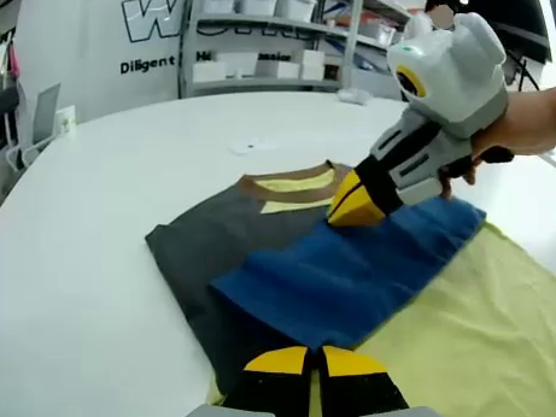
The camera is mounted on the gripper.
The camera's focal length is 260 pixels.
Prompt: What depth would a depth sensor at the camera report for the spot at column 291, row 88? Use a full sentence.
Response: As far as I can tell, the spot at column 291, row 88 is 2601 millimetres from the camera.

Prompt: which one closer to camera, the spot at column 375, row 64 or the spot at column 332, row 218? Use a full sentence.
Response: Between the spot at column 332, row 218 and the spot at column 375, row 64, the nearer to the camera turns out to be the spot at column 332, row 218.

Prompt: What's the additional depth of the spot at column 222, row 103 compared with the spot at column 344, row 339? Use a full sentence.
Response: The distance from the camera to the spot at column 222, row 103 exceeds that to the spot at column 344, row 339 by 592 millimetres.

Prompt: i need the depth for the spot at column 275, row 30
Use a full sentence.
Response: The depth of the spot at column 275, row 30 is 2303 millimetres.

Prompt: Taking 260 millimetres as the threshold, is the spot at column 491, row 133 beyond it from the camera?
Response: no

Prompt: How far do you reckon the spot at column 491, row 133 is from the spot at column 375, row 64? Use a full sentence.
Response: The spot at column 491, row 133 and the spot at column 375, row 64 are 3719 millimetres apart.

